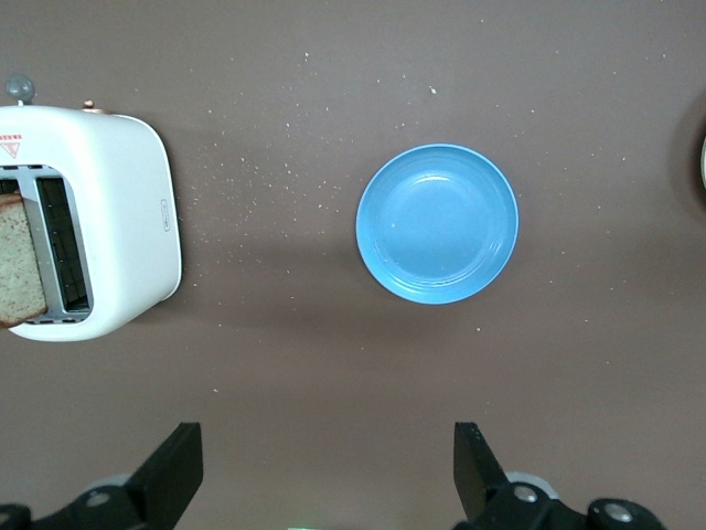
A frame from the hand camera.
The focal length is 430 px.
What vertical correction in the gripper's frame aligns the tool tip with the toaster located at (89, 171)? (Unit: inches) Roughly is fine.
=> 5 in up.
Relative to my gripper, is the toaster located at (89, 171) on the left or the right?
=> Left.
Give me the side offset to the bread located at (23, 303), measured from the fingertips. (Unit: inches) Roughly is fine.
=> 11 in to the left.
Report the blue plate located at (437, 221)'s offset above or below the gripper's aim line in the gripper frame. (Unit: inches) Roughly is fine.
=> 4 in up.
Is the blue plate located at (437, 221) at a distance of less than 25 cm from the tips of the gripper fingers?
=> No.
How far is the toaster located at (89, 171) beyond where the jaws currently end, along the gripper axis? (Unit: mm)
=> About 227 mm.
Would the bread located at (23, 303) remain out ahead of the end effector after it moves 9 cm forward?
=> Yes.
